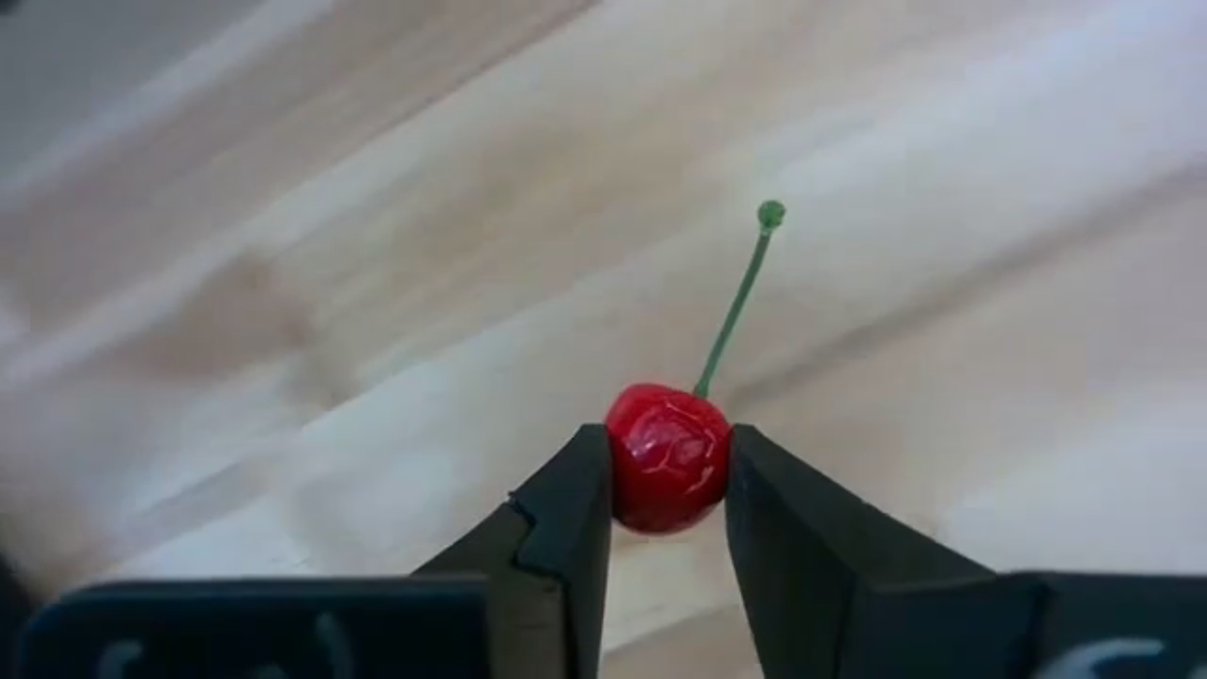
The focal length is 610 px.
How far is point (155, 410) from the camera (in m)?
0.14
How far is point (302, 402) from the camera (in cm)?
13.6
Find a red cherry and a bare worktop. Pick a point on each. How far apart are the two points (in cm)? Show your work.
Red cherry: at (664, 455), depth ~ 9.9 cm
Bare worktop: at (378, 283), depth ~ 12.8 cm
Gap across the image ~ 6.5 cm
Depth gap = 12.8 - 9.9 = 2.9 cm
Distance = sqrt(gap across the image**2 + depth gap**2) = sqrt(6.5**2 + 2.9**2) = 7.1 cm
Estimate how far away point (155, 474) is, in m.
0.14
